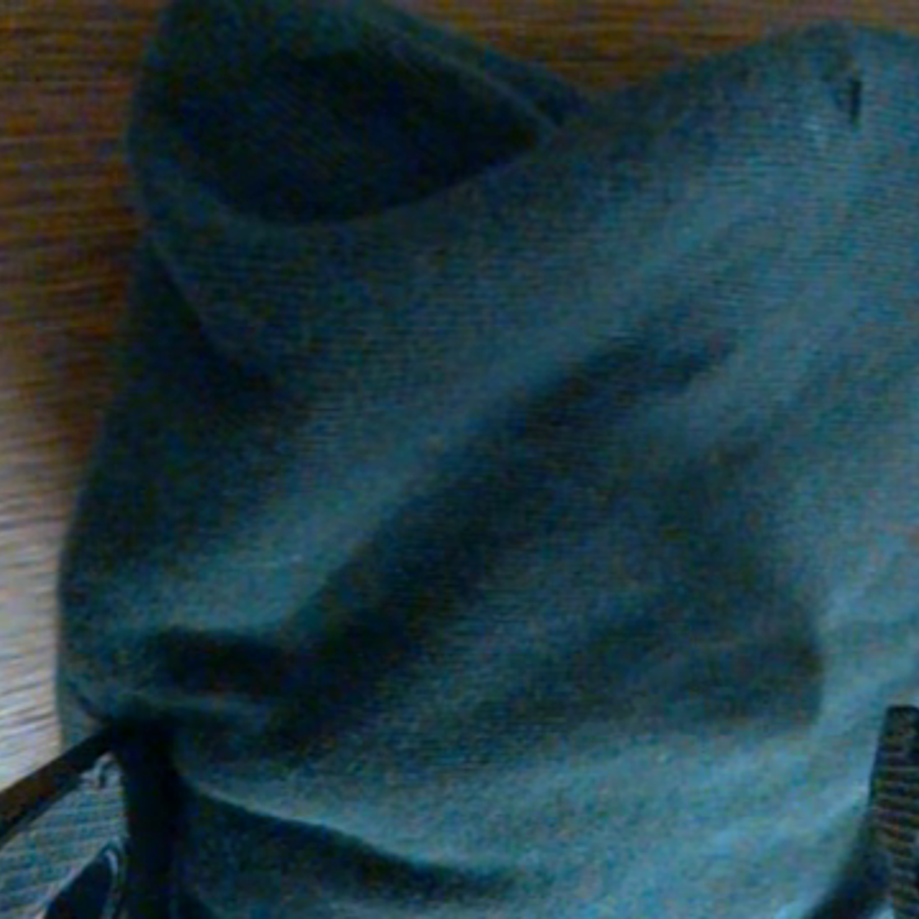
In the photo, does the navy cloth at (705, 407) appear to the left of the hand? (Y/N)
N.
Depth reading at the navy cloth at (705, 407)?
~10.2 cm.
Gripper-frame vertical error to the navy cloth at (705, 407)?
Up: 3.3 cm.
